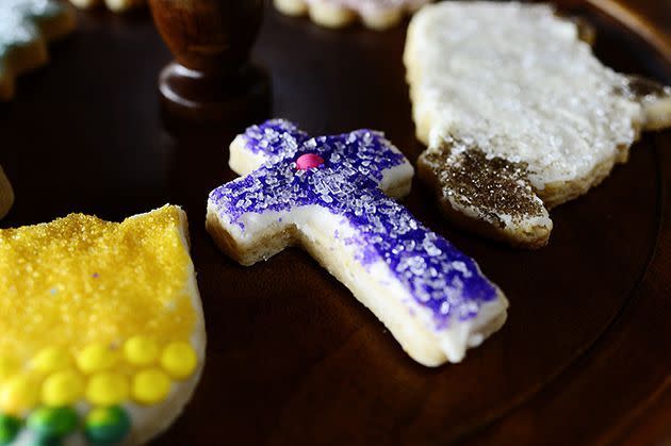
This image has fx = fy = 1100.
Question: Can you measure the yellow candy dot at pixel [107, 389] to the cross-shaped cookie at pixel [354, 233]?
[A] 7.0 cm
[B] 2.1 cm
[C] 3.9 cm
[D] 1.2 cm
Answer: A

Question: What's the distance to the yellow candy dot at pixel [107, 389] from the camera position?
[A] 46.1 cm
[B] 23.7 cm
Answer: B

